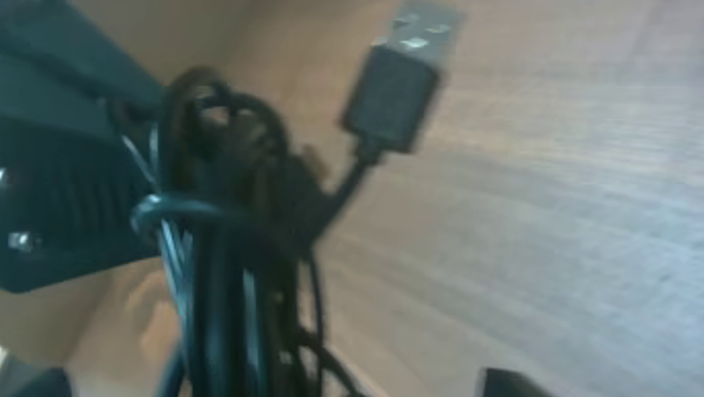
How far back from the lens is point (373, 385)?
14.3 inches
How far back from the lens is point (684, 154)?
10.8 inches
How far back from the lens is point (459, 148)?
15.3 inches
